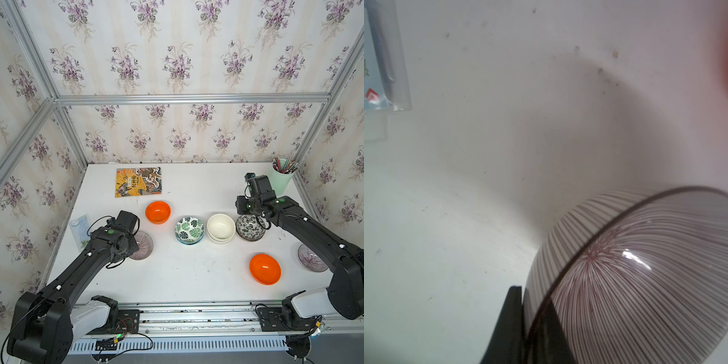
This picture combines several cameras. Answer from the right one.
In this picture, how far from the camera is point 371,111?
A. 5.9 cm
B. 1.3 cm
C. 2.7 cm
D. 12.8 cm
D
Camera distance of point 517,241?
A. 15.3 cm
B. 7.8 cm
A
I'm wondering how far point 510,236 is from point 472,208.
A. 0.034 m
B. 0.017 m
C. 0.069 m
A
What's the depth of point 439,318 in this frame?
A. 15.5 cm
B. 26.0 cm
A
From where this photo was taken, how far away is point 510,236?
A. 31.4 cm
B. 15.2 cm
B
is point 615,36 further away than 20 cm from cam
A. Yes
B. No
B
